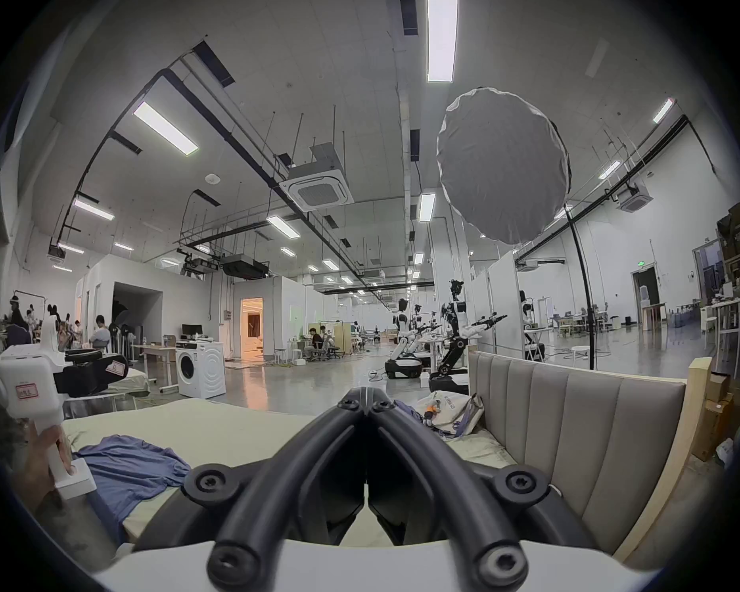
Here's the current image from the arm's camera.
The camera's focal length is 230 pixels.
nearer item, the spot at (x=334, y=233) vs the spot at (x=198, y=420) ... spot at (x=198, y=420)
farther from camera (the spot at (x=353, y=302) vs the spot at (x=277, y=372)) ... spot at (x=353, y=302)
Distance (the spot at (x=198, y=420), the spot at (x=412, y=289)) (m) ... 7.81
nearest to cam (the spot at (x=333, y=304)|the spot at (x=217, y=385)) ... spot at (x=217, y=385)
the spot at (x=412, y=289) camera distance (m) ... 8.22
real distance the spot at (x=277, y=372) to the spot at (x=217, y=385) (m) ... 2.51
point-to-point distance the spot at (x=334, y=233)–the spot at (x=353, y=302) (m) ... 2.82
